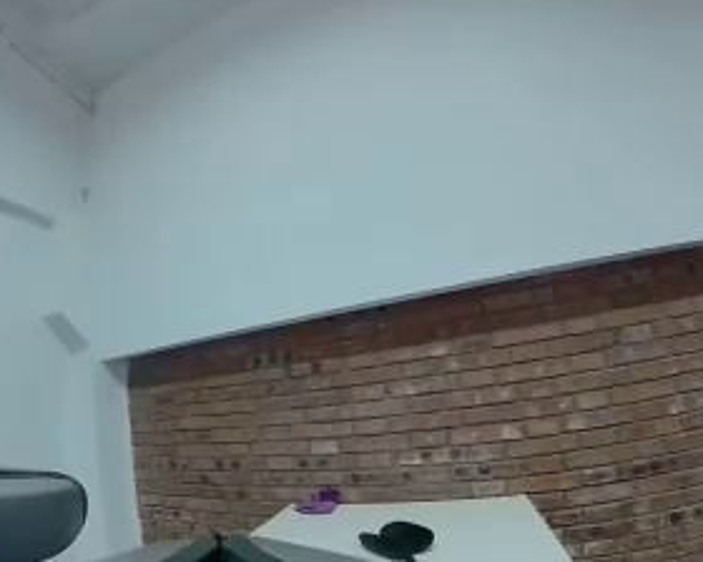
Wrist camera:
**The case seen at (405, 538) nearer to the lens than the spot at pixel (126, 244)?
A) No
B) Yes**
B) Yes

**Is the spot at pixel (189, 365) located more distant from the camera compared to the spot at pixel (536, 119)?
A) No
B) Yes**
B) Yes

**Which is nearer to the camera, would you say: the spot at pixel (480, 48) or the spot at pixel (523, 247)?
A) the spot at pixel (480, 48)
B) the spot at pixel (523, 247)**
B) the spot at pixel (523, 247)

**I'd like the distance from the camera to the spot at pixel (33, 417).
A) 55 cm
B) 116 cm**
B) 116 cm

